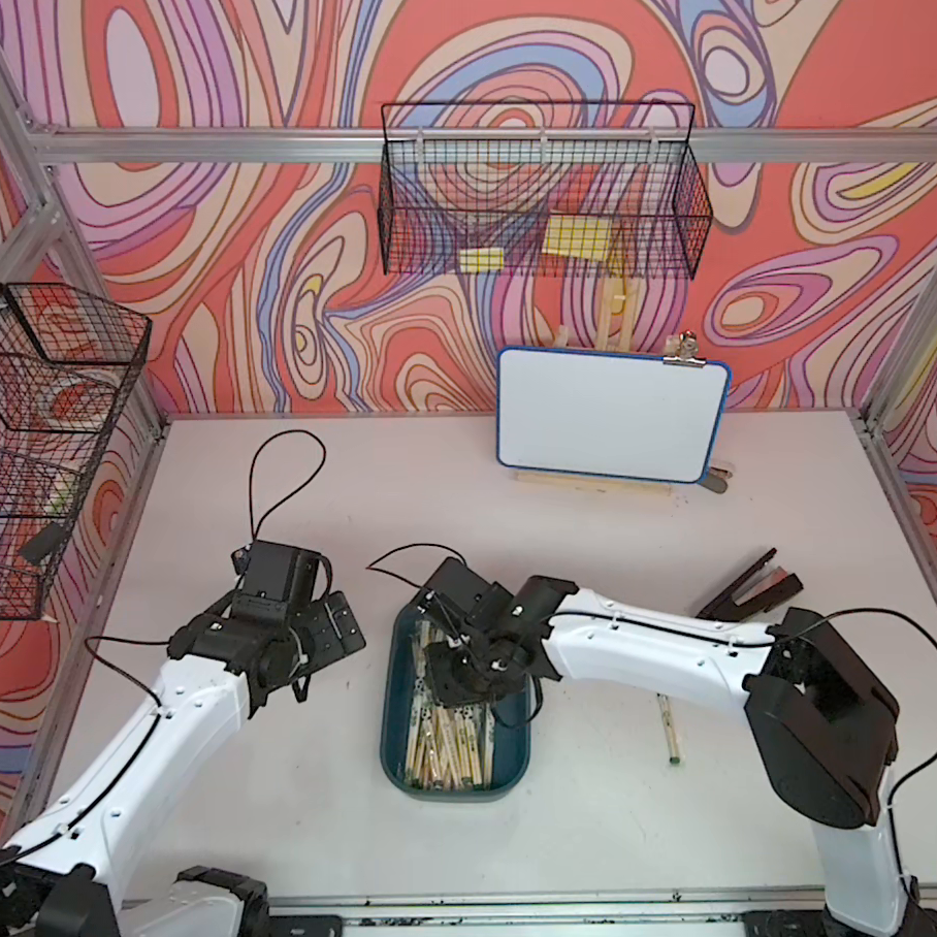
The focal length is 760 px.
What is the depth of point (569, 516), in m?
1.10
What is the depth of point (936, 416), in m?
1.11
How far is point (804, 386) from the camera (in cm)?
124.5
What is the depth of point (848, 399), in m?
1.26
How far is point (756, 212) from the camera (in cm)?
100.6
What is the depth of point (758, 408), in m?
1.27
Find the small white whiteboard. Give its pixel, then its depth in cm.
(624, 414), 99.9 cm
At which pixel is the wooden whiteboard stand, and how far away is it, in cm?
(615, 316), 93.6 cm
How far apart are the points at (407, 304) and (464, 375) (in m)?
0.16
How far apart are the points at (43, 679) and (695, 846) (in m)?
0.82
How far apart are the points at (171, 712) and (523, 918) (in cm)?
46.6
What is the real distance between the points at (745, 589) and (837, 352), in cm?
44.4
